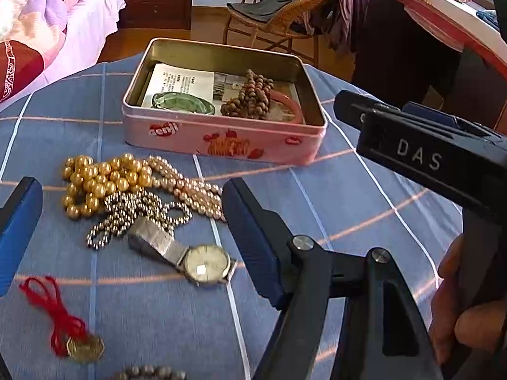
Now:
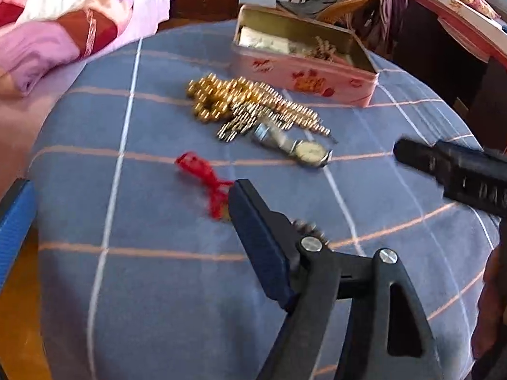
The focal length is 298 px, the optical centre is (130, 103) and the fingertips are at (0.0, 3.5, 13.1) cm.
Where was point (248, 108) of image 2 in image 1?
[127, 202]
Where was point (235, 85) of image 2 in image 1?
[117, 165]
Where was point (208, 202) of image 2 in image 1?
[53, 336]
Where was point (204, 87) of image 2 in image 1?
[75, 174]
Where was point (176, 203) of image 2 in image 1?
[19, 334]
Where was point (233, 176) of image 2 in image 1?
[93, 300]
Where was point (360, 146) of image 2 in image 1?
[295, 227]
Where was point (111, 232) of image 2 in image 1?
out of view
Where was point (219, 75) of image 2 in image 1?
[103, 149]
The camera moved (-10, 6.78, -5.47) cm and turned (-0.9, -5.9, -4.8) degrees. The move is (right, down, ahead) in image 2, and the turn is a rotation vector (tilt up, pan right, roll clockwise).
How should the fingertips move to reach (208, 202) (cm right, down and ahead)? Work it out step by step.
Same point in image 1: (53, 336)
Lens distortion: too large to triangulate
Depth by eye: about 19.9 cm
Right of the camera: about 5.5 cm
Down from the camera: about 7.0 cm
From the fingertips = (right, down, depth) - fingertips = (5.5, 7.0, 19.9) - (0.0, 3.5, 13.1) = (5.5, 3.5, 6.8) cm
Between the fingers? no
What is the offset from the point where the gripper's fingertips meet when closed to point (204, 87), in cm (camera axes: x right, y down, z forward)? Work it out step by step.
Same point in image 1: (75, 174)
Lens distortion: small
Corrected for the turn = (75, 174) rotated by (0.9, 5.9, 4.8) degrees = (101, 165)
Disparity in x = 101 - 204 = -103 px
Pixels from centre = 101 - 130 = -29 px
Depth = (focal length * move right - pixels from centre * move ahead) / disparity = (298 * (-10) - (-29) * (-5.47)) / (-103) = (-2980 - 158.63) / (-103) = -3138.63 / (-103) = 30.5 cm
Right of the camera = (x - centre x) * depth / focal length = (204 - 130) * 30.5 / 298 = 7.6 cm
Down from the camera = (y - centre y) * depth / focal length = (87 - 103) * 30.5 / 298 = -1.6 cm
From the fingertips = (right, down, depth) - fingertips = (7.6, -1.6, 30.5) - (0.0, 3.5, 13.1) = (7.6, -5.1, 17.4) cm
Between the fingers? no
